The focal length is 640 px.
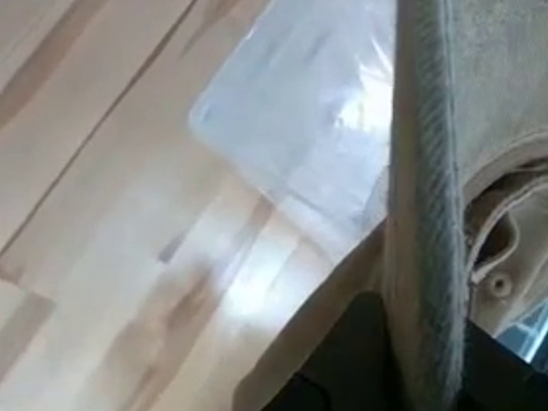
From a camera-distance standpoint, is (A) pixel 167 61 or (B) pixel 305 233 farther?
(B) pixel 305 233

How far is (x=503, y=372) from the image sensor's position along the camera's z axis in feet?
0.24

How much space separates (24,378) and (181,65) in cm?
17.5

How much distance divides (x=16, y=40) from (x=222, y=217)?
0.15 m

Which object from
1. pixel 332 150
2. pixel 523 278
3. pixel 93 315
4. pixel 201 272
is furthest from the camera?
pixel 332 150

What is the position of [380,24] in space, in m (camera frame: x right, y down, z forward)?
(0.070, -0.119, 0.420)

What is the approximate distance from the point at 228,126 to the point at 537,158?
23.9cm

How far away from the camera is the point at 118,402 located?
0.38m

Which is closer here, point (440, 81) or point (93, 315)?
point (440, 81)

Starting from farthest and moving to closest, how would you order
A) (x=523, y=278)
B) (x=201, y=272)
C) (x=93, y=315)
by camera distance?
(x=201, y=272) > (x=93, y=315) > (x=523, y=278)

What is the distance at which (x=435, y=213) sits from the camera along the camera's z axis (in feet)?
0.26

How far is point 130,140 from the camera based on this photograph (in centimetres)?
32.5

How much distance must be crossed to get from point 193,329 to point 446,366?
340mm

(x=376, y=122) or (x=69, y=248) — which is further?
(x=376, y=122)

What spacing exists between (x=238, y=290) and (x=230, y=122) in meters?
0.11

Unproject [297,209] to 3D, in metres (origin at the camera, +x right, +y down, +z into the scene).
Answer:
(0.017, 0.003, 0.429)

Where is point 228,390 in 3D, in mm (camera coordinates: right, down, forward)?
(-30, 127, 447)

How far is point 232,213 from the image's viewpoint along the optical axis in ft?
1.28

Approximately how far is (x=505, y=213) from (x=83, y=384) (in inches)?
11.20

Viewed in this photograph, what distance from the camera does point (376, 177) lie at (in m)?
0.48

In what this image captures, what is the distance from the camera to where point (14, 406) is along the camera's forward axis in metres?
0.34

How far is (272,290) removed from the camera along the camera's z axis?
440mm

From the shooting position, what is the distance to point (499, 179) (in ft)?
0.47
